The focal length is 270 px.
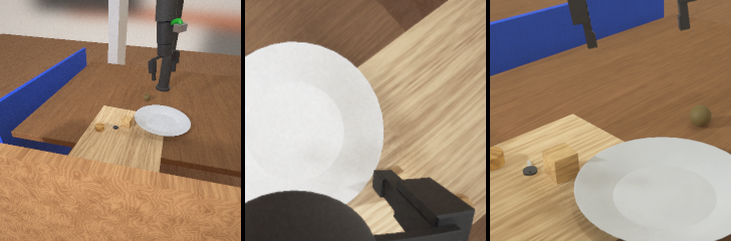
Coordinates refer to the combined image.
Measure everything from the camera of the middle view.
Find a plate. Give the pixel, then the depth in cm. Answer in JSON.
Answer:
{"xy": [295, 124], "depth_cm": 38.5}

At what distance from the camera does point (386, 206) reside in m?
0.412

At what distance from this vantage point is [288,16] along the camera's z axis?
37.9 cm

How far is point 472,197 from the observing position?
0.430m

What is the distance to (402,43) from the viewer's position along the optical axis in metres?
0.402

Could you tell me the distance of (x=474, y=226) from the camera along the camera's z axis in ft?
1.427

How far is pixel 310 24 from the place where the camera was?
38.4cm
